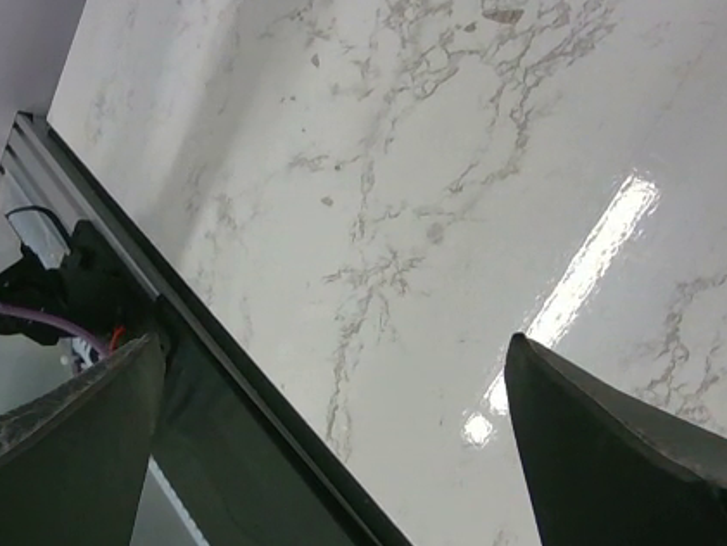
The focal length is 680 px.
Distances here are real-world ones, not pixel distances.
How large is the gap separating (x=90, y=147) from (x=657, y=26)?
0.55 m

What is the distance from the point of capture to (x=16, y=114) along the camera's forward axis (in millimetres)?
784

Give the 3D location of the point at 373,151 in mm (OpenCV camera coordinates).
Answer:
(7, -82, 452)

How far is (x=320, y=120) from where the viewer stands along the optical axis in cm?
48.4

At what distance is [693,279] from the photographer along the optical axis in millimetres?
329

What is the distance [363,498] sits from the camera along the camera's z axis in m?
0.45

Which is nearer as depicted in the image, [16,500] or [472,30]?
[16,500]

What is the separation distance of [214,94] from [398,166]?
0.20 m

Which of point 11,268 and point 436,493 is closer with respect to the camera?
point 436,493

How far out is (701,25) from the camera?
1.079ft

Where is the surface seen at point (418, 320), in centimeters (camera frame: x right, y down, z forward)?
(3.4, 3.0, 42.6)

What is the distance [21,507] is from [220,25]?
0.54 meters

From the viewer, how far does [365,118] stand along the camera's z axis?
0.46 metres

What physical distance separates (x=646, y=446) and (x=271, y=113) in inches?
18.25

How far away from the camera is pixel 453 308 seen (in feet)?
1.35

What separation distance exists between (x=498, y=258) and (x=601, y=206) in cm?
6.5

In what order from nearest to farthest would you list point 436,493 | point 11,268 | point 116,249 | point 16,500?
point 16,500, point 436,493, point 11,268, point 116,249

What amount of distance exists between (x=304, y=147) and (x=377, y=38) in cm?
9.3

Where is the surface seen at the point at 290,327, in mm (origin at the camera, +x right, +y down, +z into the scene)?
(-53, 40, 496)

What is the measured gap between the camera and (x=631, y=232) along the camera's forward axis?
0.35 meters

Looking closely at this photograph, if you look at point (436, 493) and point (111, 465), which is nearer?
point (111, 465)

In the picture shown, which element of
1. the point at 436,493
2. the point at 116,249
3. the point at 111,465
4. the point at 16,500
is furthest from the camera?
the point at 116,249

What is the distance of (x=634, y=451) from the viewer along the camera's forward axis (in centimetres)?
8.7
